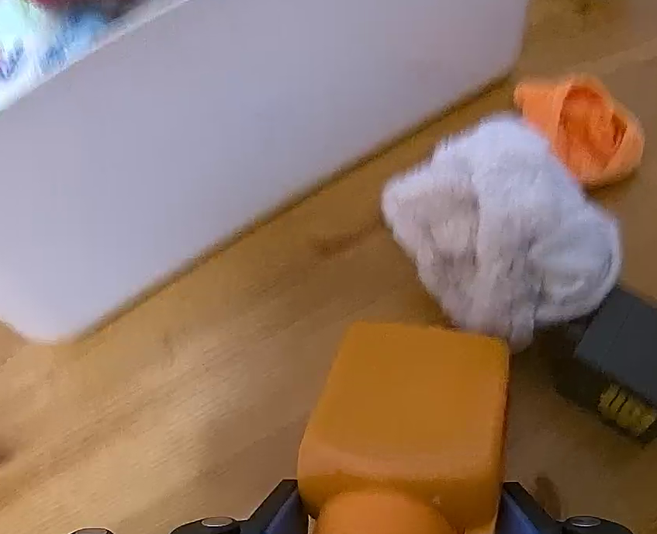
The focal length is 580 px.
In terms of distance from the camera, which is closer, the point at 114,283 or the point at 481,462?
the point at 481,462

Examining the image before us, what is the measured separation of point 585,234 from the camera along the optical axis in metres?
0.155

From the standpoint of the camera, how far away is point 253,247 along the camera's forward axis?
0.223m

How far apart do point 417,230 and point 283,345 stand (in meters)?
0.060

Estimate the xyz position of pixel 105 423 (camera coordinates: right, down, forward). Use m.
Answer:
(-0.082, 0.053, 0.193)

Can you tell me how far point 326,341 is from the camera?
195mm

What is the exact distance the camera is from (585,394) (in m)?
0.161

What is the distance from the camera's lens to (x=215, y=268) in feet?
0.728

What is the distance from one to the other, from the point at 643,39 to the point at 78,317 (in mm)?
317

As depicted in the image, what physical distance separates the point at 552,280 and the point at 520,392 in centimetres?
4.1

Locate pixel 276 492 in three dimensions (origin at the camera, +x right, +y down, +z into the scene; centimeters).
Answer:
(-1.2, 4.9, 12.0)

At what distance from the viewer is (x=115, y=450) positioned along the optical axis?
0.185 m

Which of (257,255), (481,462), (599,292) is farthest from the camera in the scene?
(257,255)

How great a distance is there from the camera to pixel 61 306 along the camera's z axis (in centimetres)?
19.0

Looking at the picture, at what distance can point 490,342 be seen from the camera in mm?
143

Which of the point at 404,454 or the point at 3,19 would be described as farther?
the point at 3,19

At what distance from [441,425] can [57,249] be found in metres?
0.129

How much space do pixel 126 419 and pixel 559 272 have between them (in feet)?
0.496

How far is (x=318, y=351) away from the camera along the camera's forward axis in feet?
0.635

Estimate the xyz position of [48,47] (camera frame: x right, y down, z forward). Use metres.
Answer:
(-0.104, -0.084, 0.184)

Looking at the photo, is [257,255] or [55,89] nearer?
[55,89]

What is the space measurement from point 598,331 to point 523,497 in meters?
0.063

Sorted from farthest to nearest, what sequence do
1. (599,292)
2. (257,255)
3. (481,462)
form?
1. (257,255)
2. (599,292)
3. (481,462)
